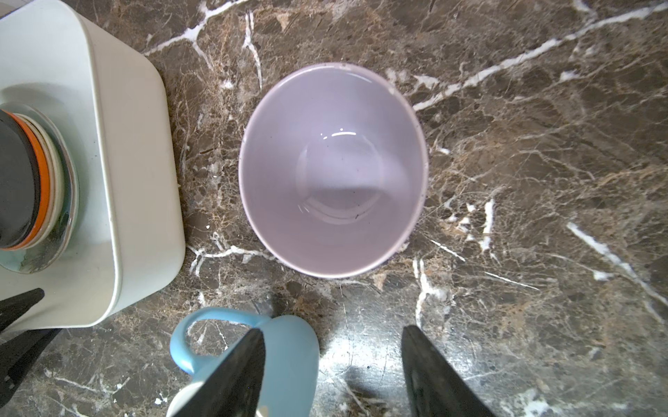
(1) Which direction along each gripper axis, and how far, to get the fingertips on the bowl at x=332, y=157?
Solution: right by 2 mm, then up by 38 mm, then forward by 117 mm
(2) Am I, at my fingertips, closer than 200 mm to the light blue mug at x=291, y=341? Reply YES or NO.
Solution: YES
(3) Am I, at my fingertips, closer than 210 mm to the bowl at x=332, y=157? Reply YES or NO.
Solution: YES
